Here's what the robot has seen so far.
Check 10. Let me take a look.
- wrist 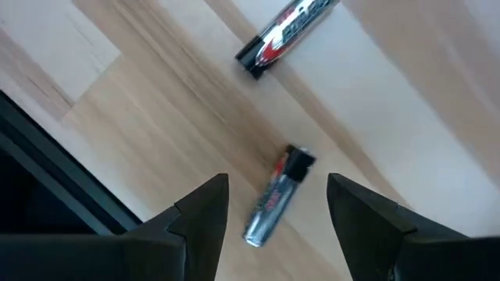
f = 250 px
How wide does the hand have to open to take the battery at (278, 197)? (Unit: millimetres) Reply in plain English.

From the image, the width of the battery at (278, 197) is estimated at 12 mm.

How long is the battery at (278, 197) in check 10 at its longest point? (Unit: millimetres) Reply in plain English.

Judging from the image, the battery at (278, 197) in check 10 is about 54 mm long.

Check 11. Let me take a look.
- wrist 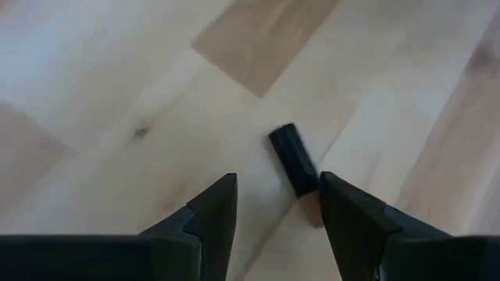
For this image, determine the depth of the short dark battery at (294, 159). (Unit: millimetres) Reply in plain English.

The depth of the short dark battery at (294, 159) is 121 mm.

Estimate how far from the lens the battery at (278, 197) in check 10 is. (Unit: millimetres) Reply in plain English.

Along the camera's viewing axis, the battery at (278, 197) in check 10 is 117 mm out.

